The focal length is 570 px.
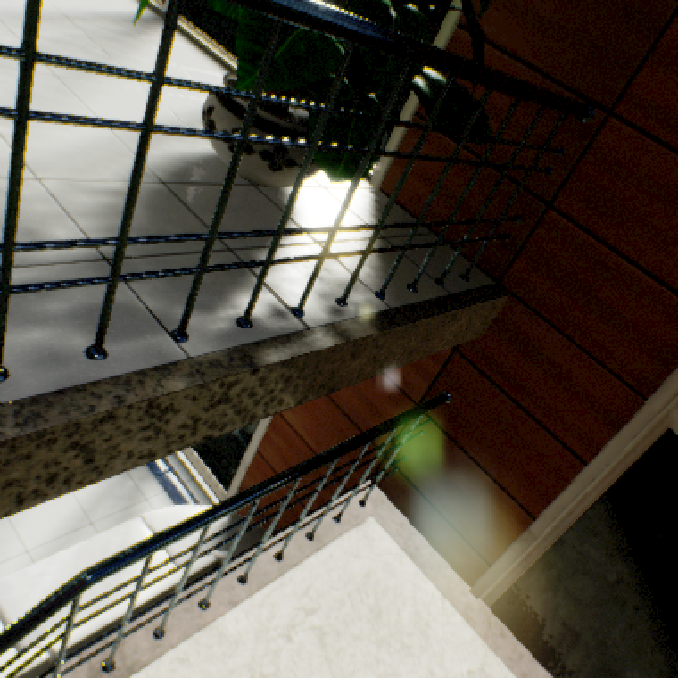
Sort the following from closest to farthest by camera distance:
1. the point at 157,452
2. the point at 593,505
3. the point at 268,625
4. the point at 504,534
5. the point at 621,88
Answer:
1. the point at 157,452
2. the point at 621,88
3. the point at 268,625
4. the point at 593,505
5. the point at 504,534

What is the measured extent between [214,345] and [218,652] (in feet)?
5.98

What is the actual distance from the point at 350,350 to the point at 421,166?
5.38ft

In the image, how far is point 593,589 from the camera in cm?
329

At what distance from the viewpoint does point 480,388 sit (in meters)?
3.35

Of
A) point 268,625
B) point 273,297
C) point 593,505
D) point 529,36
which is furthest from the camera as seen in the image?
point 593,505

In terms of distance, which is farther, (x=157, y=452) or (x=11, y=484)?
(x=157, y=452)

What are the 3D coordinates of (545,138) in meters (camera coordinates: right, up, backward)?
(1.05, 1.02, -2.84)

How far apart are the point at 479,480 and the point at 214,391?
89.3 inches

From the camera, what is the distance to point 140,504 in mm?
5269

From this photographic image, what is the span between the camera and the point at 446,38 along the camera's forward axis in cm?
307

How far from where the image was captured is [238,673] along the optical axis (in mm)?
2770

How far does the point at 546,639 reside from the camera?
3.57 meters

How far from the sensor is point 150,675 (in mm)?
2633

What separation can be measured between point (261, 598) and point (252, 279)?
1.87 meters

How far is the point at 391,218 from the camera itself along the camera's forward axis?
328cm

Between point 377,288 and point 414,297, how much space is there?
0.65ft

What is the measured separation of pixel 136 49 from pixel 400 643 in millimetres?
3998

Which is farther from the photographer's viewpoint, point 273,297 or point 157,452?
point 273,297

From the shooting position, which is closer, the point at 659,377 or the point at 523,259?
the point at 659,377

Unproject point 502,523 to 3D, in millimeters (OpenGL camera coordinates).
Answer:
(1005, -1129, -3426)

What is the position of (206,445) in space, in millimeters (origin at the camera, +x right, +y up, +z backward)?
(-1297, -1052, -5751)

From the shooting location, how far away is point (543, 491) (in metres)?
3.20
